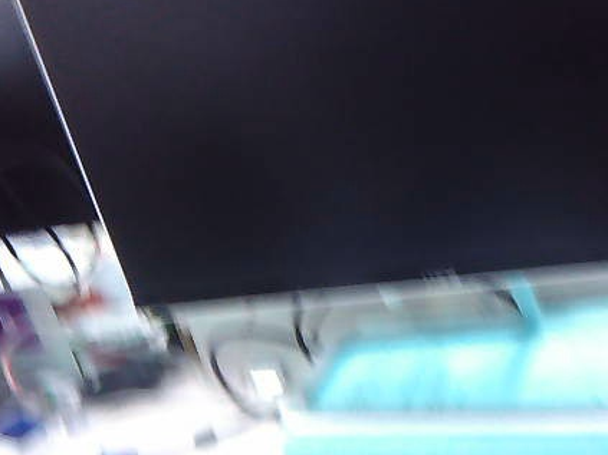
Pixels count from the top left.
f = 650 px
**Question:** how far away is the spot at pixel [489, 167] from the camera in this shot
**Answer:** Roughly 39.8 centimeters.

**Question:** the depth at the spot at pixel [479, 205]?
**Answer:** Roughly 40.9 centimeters.

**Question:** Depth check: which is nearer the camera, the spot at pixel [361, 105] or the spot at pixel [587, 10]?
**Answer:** The spot at pixel [587, 10].

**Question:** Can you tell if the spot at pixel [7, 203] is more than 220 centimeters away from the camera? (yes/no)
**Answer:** No.

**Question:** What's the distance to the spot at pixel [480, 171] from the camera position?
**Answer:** Roughly 40.1 centimeters.

